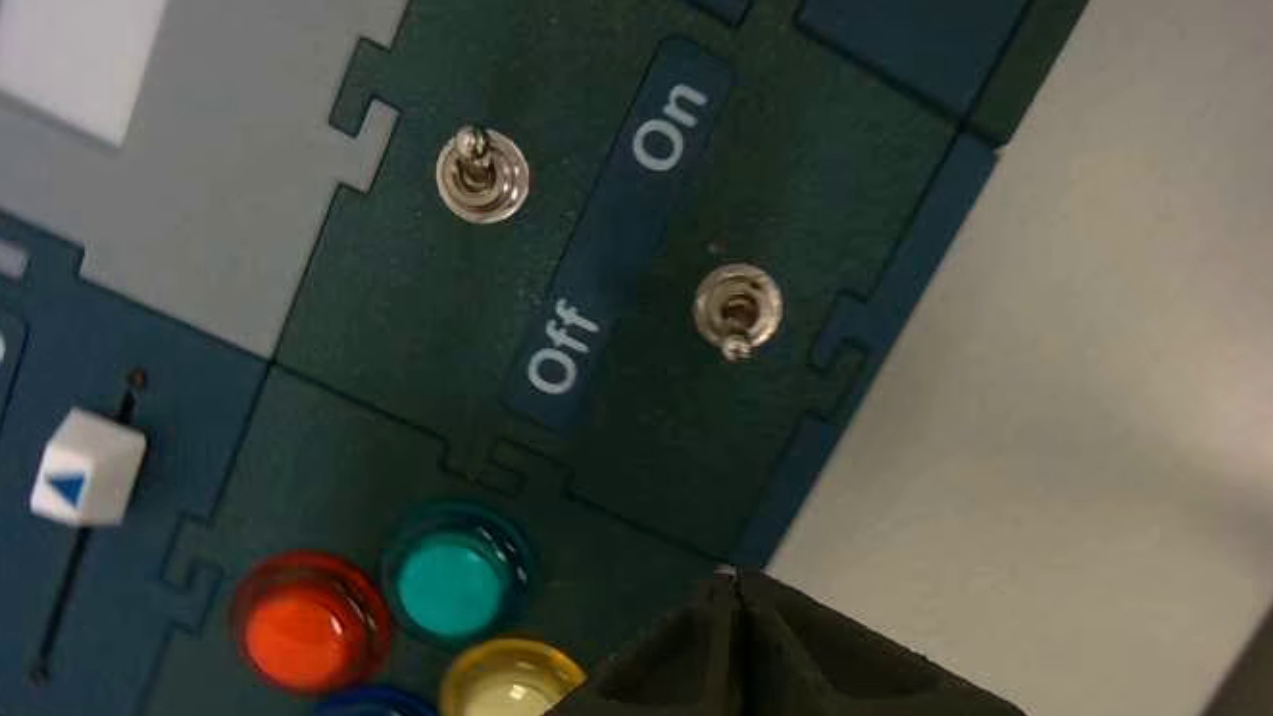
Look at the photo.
Find the depth of the white slider at pixel (x=87, y=470).
15.1 centimetres

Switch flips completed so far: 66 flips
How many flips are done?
66 flips

width of the object at pixel (x=737, y=308)?
1.8 centimetres

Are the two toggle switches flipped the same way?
No, opposite ways

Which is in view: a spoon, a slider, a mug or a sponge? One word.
Slider

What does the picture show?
A close-up of a dark green and blue control panel with two metal toggle switches, coloured round buttons and a white slider, next to a pale surface.

